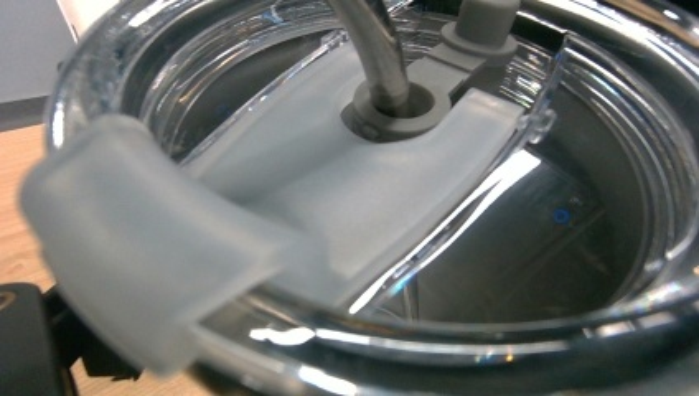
Question: closer to camera: point (27, 131) or point (51, 42)?
Answer: Pretty sure it's point (27, 131).

Question: Work out which of point (17, 134) and point (45, 30) is closer to the camera.
Answer: Point (17, 134) is nearer.

Question: Which is closer to the camera if you compare point (15, 136) and point (23, 65)?
Answer: Point (15, 136) is closest.

Question: Is point (33, 94) less than 2.1 ft from the camera? (Y/N)
Answer: N

